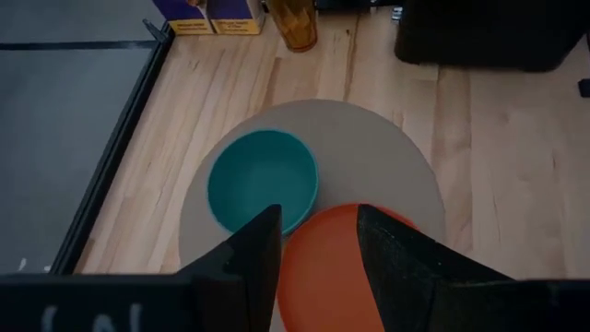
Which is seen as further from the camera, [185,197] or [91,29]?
[91,29]

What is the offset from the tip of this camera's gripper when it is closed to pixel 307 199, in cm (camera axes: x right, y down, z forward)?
(0.4, 2.2, 29.3)

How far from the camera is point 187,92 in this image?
57.0 centimetres

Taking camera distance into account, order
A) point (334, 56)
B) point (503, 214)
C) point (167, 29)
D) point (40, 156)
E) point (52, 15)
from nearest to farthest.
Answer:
point (503, 214), point (334, 56), point (167, 29), point (40, 156), point (52, 15)

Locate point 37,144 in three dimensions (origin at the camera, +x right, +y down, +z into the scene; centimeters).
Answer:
(-164.5, -15.6, 186.7)

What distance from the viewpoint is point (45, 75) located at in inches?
83.48

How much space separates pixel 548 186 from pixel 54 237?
201.1cm

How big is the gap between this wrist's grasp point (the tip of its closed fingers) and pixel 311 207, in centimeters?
24.4

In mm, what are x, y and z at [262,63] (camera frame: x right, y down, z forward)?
(-65, -197, 555)

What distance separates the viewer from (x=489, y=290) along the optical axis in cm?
4.5

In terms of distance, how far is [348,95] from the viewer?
48.6 cm

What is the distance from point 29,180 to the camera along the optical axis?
1760mm

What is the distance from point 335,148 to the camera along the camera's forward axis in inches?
17.81

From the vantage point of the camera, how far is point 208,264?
0.208 ft

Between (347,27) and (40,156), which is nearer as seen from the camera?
(347,27)

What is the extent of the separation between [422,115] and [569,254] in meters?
0.242

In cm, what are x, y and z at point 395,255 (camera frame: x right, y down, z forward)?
(2.5, 2.2, 7.5)

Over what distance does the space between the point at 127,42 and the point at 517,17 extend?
2325 mm

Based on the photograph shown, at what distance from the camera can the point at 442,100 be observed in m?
0.447

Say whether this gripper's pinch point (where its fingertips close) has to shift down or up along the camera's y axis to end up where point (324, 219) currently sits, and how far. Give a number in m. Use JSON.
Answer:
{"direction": "down", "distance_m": 0.049}

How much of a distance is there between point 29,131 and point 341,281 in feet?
7.941

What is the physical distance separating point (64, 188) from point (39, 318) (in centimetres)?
208.2

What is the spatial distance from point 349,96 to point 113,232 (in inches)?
17.56

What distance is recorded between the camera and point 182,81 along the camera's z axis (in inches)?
23.02

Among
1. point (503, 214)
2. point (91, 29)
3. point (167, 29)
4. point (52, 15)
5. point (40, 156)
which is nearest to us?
point (503, 214)

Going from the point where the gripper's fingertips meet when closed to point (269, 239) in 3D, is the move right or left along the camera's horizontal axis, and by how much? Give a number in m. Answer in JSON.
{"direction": "left", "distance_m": 0.017}
